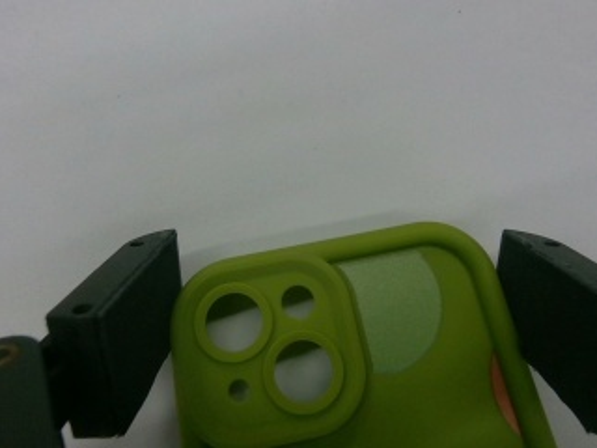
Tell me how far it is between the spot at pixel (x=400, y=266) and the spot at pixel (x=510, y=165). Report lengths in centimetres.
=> About 7.0cm.
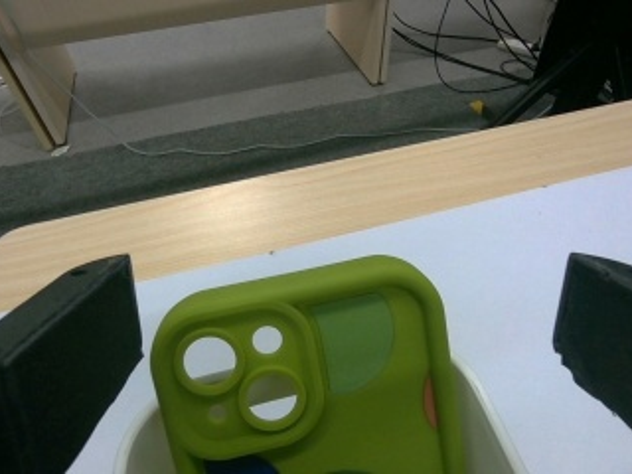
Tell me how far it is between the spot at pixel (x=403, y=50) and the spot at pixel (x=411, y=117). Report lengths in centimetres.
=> About 50.6cm.
